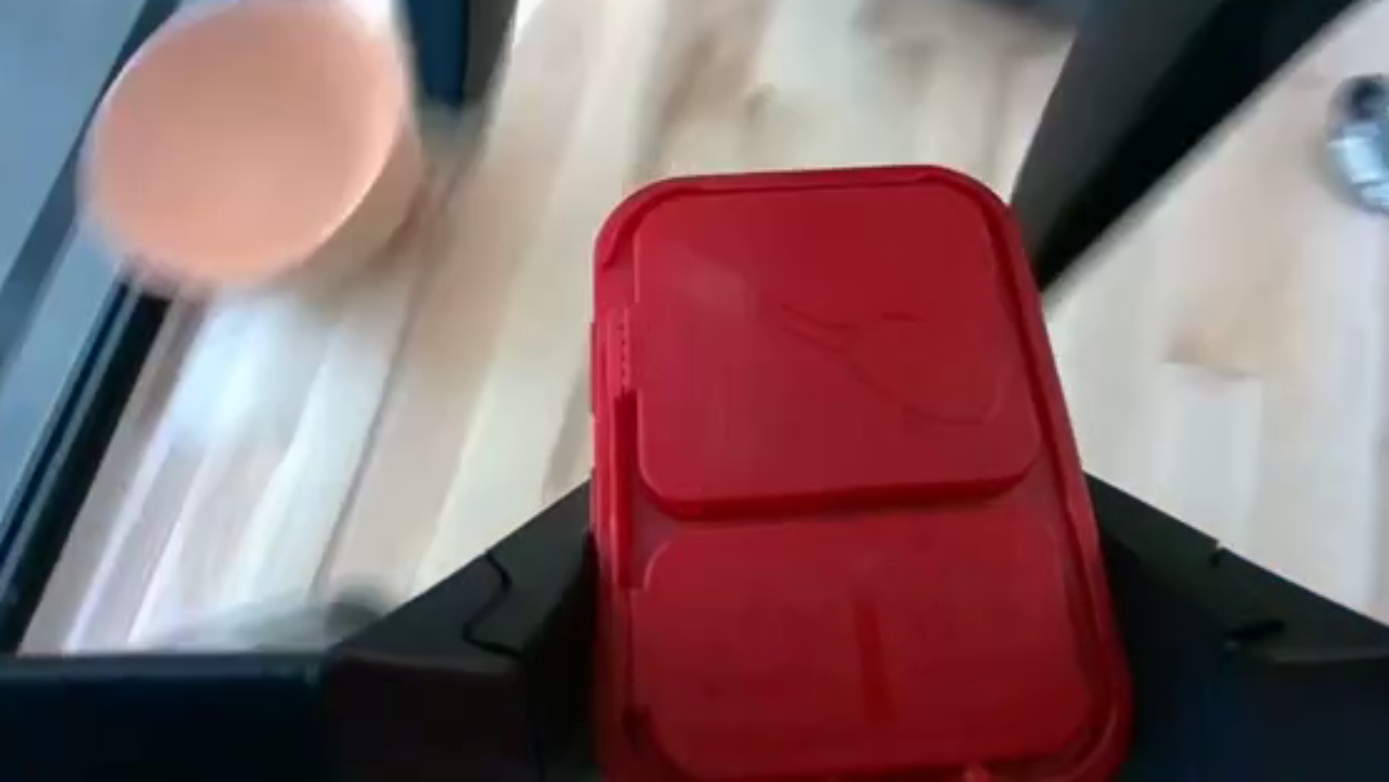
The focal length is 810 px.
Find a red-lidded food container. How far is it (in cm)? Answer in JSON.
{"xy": [845, 458], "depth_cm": 7.4}
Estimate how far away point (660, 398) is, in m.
0.077
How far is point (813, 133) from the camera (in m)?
0.413
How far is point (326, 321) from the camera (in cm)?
41.4
